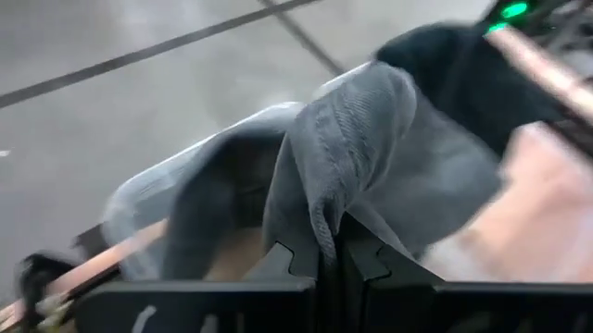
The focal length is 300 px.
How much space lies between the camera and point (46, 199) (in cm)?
117.5

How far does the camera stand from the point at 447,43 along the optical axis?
0.876ft

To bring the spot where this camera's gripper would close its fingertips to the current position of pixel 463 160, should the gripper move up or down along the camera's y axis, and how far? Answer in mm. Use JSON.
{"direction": "up", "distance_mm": 23}

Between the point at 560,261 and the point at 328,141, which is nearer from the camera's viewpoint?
the point at 328,141

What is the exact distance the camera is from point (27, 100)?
4.502 feet

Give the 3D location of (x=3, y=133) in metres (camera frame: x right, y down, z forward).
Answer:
(-1.273, -0.154, 1.279)

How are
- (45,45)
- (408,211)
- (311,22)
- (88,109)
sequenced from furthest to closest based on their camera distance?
(311,22), (45,45), (88,109), (408,211)

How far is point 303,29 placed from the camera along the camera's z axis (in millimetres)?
1900

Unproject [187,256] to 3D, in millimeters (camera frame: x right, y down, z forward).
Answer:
(-68, 53, 182)

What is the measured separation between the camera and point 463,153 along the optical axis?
5.21 inches

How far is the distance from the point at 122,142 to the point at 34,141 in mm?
354

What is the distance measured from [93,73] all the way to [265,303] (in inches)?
73.31

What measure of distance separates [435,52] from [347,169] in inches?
9.29

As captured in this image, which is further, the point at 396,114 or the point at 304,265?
the point at 396,114

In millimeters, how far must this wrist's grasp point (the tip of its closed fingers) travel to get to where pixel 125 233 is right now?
161

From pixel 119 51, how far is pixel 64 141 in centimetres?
59.4

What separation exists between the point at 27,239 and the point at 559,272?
153.2cm

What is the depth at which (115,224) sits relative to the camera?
20.5cm

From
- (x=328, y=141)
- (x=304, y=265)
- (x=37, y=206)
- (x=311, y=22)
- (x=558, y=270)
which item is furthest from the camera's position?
(x=311, y=22)

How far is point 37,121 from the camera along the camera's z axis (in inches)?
52.26

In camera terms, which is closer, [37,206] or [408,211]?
[408,211]

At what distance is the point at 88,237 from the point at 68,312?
1.506 feet

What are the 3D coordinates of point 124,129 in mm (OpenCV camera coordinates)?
(-800, -181, 1369)

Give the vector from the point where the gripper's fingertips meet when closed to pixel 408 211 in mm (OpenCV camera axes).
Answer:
(36, -1, 16)

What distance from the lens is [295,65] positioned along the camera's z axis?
172.9cm

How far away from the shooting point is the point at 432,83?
0.278 meters

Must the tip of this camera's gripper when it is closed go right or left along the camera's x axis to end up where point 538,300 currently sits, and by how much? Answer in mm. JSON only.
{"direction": "right", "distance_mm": 19}
